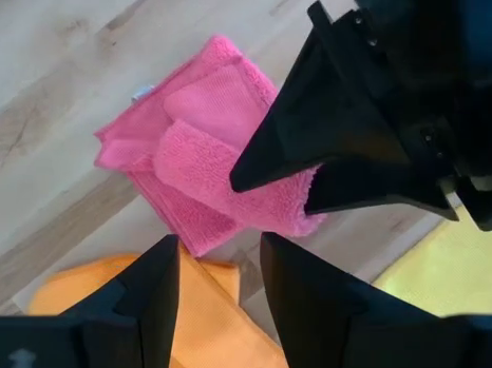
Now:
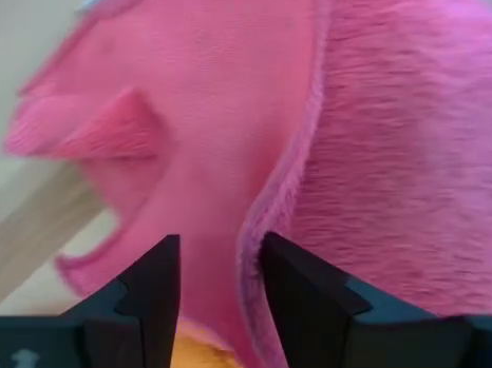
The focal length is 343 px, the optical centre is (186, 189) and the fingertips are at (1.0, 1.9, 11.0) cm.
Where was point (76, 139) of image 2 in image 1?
[138, 160]
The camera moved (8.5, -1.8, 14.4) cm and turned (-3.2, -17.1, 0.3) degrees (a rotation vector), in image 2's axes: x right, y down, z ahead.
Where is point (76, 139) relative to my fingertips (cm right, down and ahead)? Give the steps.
Same point in image 1: (138, 160)
Lens distortion: small
Corrected for the turn = (138, 160) rotated by (3.2, 17.1, -0.3) degrees = (241, 140)
Shift in x = 241 - 76 = 165 px
Pixels from centre = 241 - 186 = 55 px
Depth = (focal length × move right - pixels from centre × move ahead) / shift = (343 × 8.5 - 55 × 14.4) / 165 = (2915.5 - 792) / 165 = 2123.5 / 165 = 12.9 cm
Right of the camera = (x - centre x) × depth / focal length = (76 - 186) × 12.9 / 343 = -4.1 cm
Down from the camera = (y - centre y) × depth / focal length = (139 - 189) × 12.9 / 343 = -1.9 cm
From the fingertips = (right, down, depth) - fingertips = (-4.1, -1.9, 12.9) - (1.0, 1.9, 11.0) = (-5.1, -3.8, 1.9) cm
Would the fingertips close on that exact spot? no
